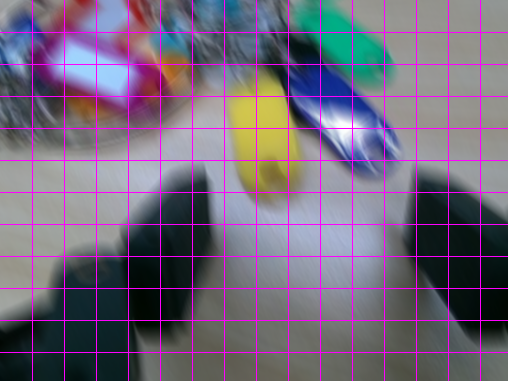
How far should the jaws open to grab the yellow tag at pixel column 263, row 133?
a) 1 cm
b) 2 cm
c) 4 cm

b)

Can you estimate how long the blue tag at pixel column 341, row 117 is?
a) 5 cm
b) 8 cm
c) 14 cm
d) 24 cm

a)

